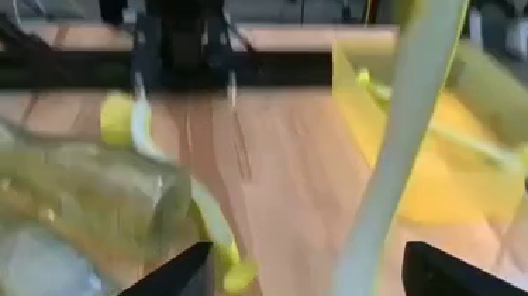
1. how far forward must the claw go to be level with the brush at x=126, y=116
35.0 cm
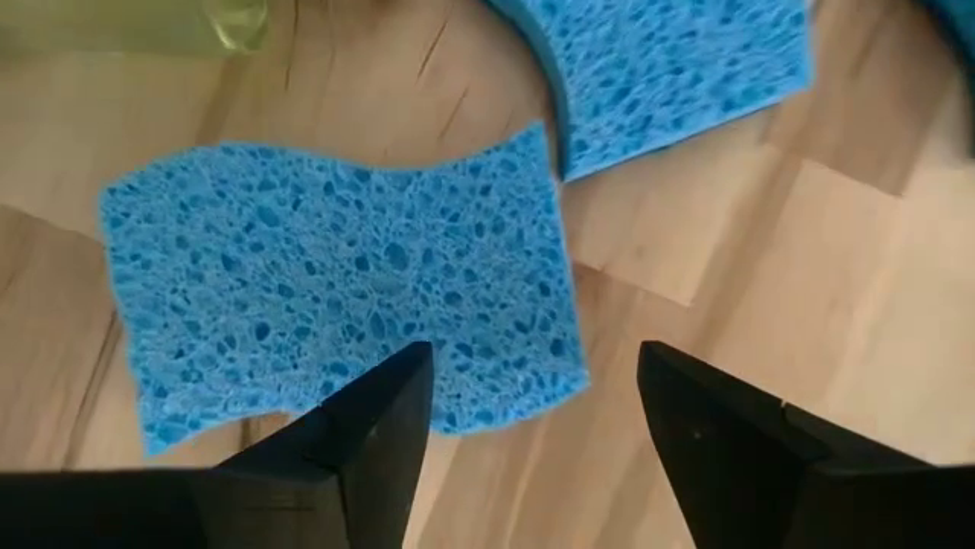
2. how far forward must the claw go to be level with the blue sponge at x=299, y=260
1.0 cm
